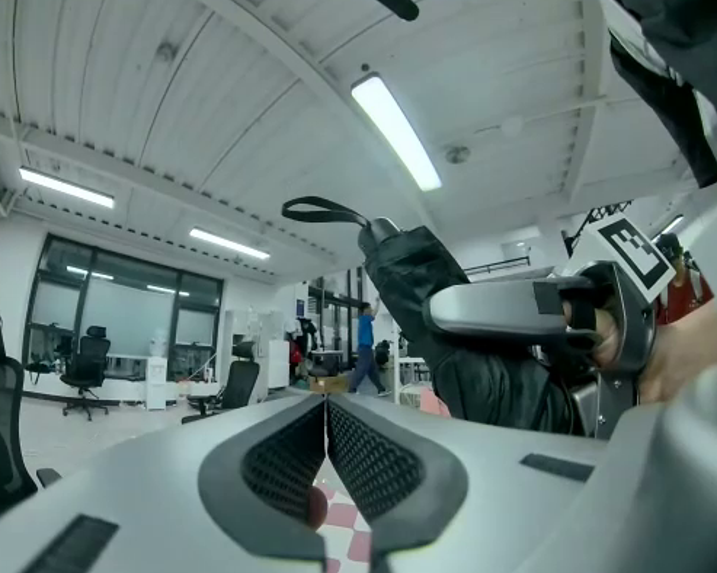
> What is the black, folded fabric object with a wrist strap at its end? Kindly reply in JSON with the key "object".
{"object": "umbrella"}
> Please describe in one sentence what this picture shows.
A wide-angle view past gripper jaws shows a folded black umbrella held by another gripper device, with office chairs, windows and a person in a blue top in the background of a bright room.
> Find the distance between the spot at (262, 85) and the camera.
Around 1.18 meters.
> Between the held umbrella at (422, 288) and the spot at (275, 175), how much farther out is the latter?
About 1.97 meters further away.
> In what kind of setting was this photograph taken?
An indoor office or workshop space.
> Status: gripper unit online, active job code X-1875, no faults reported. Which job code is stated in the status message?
X-1875
